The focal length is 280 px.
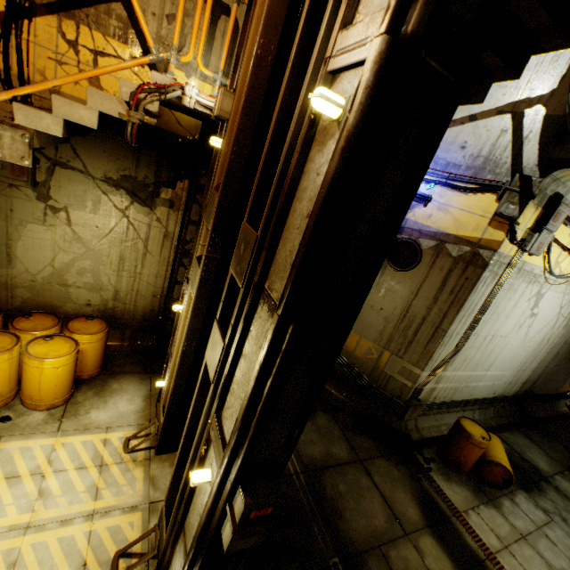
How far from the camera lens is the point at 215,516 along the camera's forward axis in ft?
7.98

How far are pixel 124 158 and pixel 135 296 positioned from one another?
3175 mm

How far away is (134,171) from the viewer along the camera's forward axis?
19.6ft

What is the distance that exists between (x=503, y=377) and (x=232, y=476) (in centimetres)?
1046

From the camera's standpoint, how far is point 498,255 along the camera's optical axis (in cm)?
621

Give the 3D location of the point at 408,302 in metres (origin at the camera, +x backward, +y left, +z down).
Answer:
(-7.17, -3.10, 0.44)

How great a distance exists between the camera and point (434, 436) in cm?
827

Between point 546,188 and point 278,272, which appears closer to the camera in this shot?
point 278,272

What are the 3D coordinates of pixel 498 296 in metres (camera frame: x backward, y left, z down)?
(-6.96, -5.21, 0.27)

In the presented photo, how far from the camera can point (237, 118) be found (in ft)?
11.0

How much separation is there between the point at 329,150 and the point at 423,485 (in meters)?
7.91

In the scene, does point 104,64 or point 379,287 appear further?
point 379,287

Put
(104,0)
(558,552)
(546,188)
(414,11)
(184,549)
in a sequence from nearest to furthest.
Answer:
(414,11) < (184,549) < (104,0) < (546,188) < (558,552)

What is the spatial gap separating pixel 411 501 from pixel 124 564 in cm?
544

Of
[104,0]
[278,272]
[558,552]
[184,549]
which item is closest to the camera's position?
[278,272]

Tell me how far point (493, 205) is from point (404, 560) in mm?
7019

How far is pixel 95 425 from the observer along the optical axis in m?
5.38

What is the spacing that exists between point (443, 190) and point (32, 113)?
7386 mm

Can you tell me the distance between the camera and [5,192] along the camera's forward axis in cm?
536

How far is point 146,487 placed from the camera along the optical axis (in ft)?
15.5

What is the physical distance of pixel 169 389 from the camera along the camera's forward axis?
5.24 m

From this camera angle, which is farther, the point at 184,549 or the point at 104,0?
the point at 104,0

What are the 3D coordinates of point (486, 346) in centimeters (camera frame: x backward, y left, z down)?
(-790, -559, 169)
